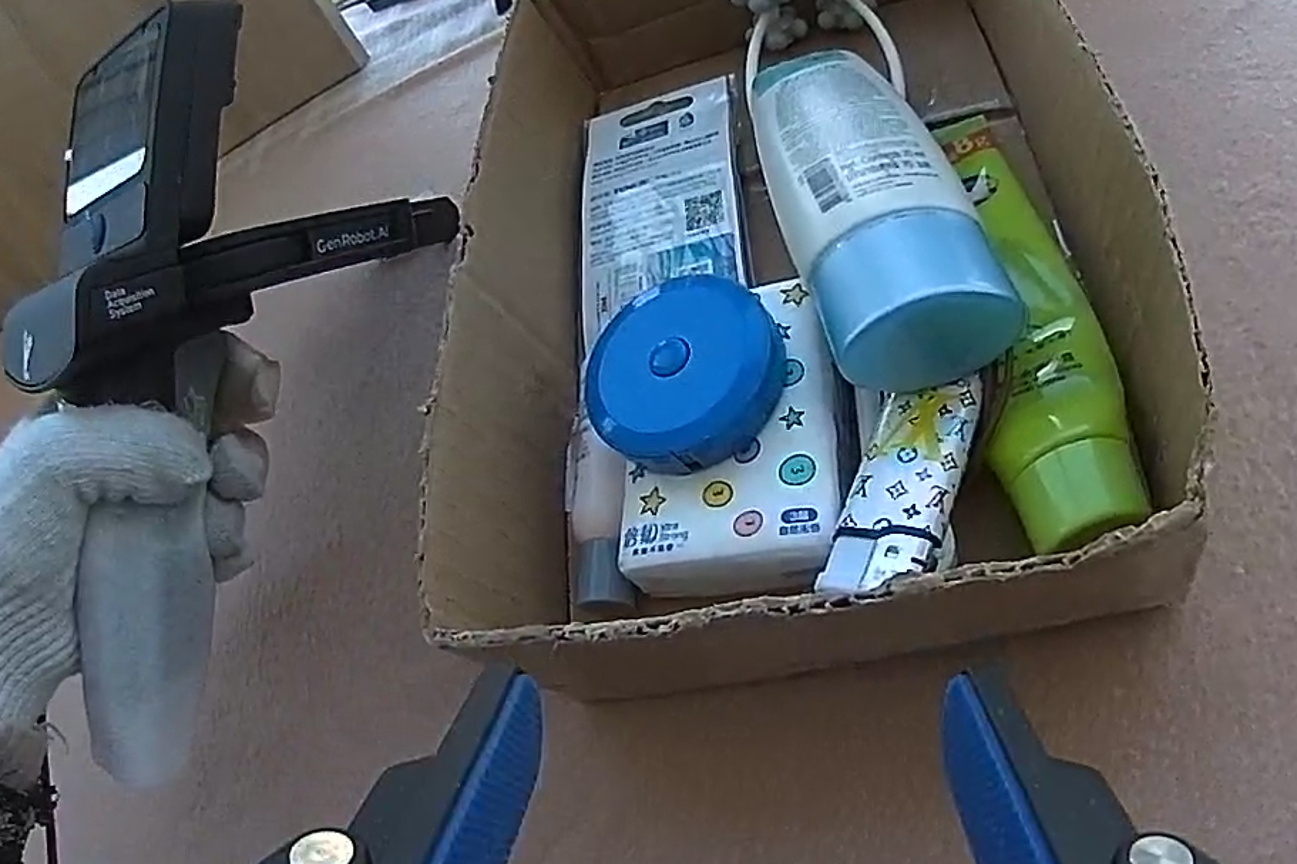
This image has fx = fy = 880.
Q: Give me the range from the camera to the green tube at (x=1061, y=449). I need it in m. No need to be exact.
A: 0.18m
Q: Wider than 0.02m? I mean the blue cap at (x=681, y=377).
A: yep
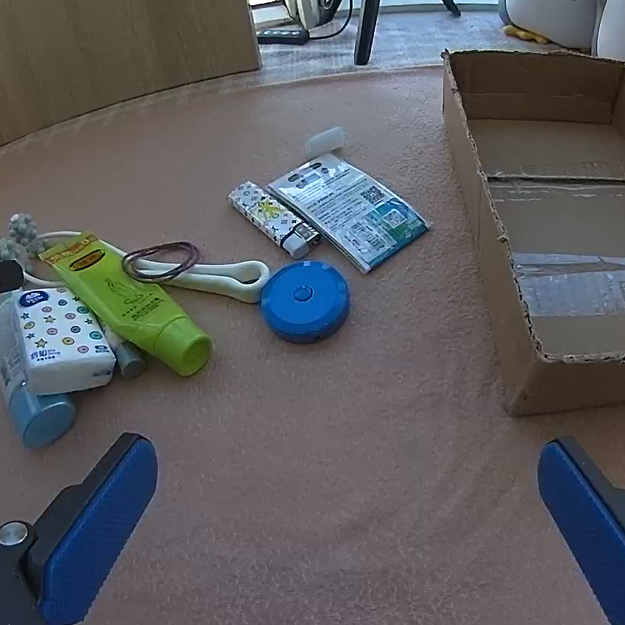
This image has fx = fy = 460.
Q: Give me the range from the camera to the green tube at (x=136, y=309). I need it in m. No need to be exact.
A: 0.25m
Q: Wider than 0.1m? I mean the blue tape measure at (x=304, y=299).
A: nope
